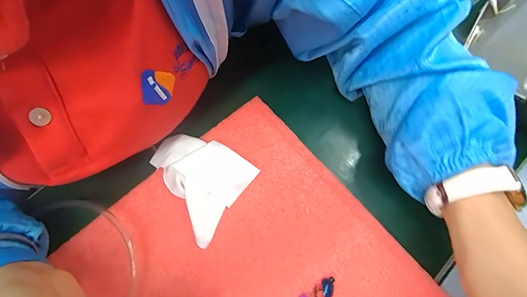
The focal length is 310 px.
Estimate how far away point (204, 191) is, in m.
0.26
